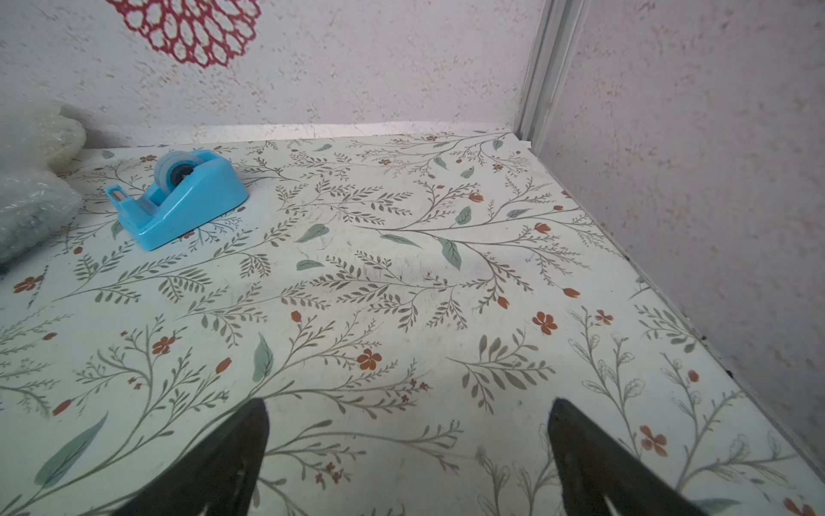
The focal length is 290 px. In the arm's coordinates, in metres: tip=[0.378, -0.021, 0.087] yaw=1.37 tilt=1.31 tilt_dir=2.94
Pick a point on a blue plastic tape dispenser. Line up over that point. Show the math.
Blue plastic tape dispenser: pixel (196, 190)
Spot straight below the gripper: (411, 481)
Error right in the image: about -0.197 m
Error up in the image: about 0.192 m
Image right, in the arm's axes = (cos(yaw), sin(yaw)) = (cos(1.37), sin(1.37)) = (0.199, 0.980)
Image up, in the arm's axes = (-sin(yaw), cos(yaw)) = (-0.980, 0.199)
Move = error right * image right + error up * image up = -0.197 * (0.199, 0.980) + 0.192 * (-0.980, 0.199) = (-0.227, -0.155) m
Target = tip + move = (0.378, -0.021) + (-0.227, -0.155) = (0.151, -0.176) m
Distance to move = sqrt((-0.227)^2 + (-0.155)^2) = 0.275 m
Lined up to begin with (within 0.02 m)? 0.275 >= 0.02, so no
